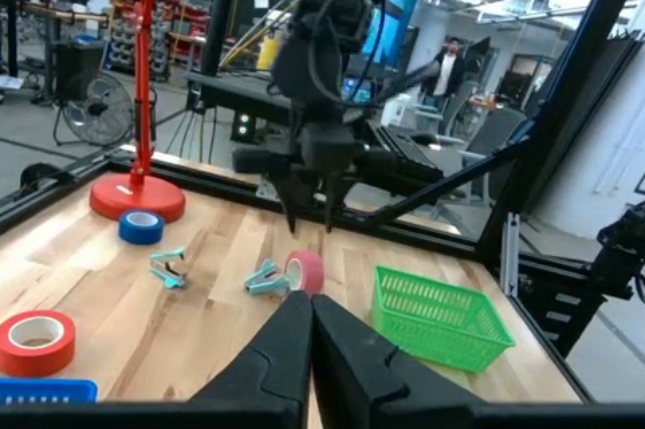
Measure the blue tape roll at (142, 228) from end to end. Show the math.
True size: about 6.3 cm
Endpoints: (118, 227), (164, 227)
Size in pixels = 164 - 118 = 46 px
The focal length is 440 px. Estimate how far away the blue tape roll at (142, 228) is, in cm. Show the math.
Depth = focal length * true size / size in pixels = 440 * 6.3 / 46 = 60.3 cm
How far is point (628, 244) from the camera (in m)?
0.816
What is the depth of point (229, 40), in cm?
138.0
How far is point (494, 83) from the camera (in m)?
4.074
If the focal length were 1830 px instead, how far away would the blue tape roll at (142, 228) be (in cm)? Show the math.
Depth = focal length * true size / size in pixels = 1830 * 6.3 / 46 = 250.6 cm
